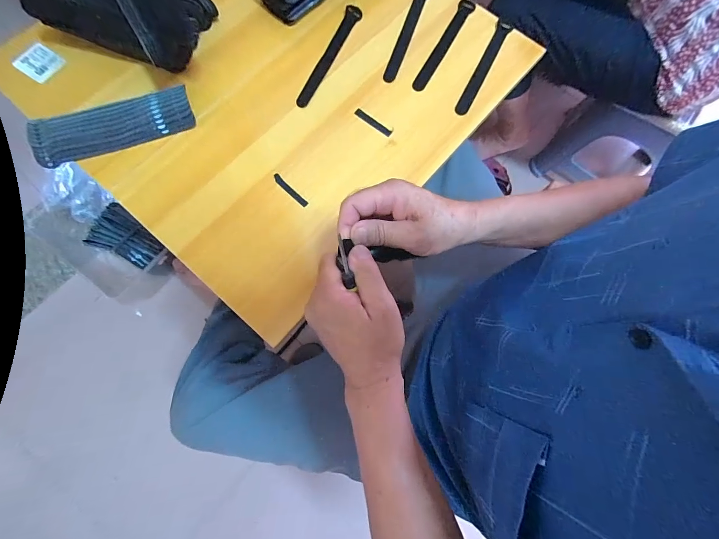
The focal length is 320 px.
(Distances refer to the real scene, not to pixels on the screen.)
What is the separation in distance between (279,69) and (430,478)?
54.7 cm

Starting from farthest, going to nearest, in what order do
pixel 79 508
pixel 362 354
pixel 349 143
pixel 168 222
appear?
pixel 79 508
pixel 349 143
pixel 168 222
pixel 362 354

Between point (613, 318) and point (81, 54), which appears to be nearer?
point (613, 318)

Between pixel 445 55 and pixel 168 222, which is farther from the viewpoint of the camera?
pixel 445 55

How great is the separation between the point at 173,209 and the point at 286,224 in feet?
0.470

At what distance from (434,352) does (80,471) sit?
35.79 inches

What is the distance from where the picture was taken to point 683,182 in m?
0.249

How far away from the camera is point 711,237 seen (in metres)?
0.185

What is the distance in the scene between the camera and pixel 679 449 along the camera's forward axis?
0.444 feet

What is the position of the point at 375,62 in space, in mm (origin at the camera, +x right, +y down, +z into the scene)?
(24, -315, 490)

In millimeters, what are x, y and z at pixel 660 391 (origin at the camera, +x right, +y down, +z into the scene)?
(142, 58, 153)

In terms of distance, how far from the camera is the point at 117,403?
818 millimetres

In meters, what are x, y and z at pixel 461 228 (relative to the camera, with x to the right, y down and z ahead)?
(0.093, -0.038, 0.297)

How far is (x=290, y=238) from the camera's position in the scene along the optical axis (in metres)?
0.411

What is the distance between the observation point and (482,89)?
1.585 ft

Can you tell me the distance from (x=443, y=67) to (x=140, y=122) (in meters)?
0.436

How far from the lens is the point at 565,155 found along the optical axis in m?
0.952

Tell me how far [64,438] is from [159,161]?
0.754 meters

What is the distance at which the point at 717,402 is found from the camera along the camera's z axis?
0.126 meters

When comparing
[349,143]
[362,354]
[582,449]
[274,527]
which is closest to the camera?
[582,449]

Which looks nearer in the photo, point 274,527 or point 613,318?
point 613,318

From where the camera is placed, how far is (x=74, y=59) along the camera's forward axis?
1.536ft

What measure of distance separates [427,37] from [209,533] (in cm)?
124.1
